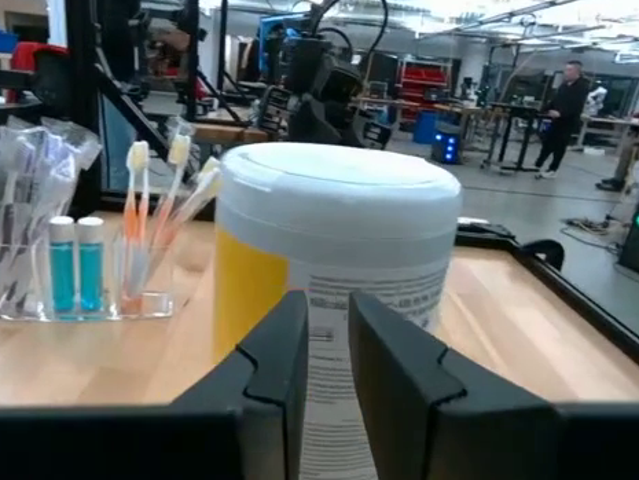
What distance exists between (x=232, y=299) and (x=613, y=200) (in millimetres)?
5862

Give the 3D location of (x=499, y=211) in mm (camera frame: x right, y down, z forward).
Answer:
(1723, -279, 4403)

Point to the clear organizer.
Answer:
[73,296]

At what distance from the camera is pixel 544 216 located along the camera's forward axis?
4.428m

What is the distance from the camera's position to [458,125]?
5939mm

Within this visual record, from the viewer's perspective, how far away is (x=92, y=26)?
64.6 cm

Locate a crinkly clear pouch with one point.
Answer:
[29,176]

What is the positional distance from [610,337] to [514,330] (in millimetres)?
107

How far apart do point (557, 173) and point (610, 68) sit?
53.85 inches

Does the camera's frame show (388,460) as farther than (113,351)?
No

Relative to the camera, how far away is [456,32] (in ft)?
17.739

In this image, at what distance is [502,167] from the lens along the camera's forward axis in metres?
6.068

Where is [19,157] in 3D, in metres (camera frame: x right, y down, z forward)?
(-0.248, -0.068, 0.351)

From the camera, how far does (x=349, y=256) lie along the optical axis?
0.158 m

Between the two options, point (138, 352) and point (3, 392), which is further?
point (138, 352)

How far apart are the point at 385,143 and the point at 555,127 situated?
18.634 ft

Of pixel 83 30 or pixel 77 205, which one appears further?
pixel 77 205

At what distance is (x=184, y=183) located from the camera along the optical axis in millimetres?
445

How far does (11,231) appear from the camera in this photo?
38.7 cm
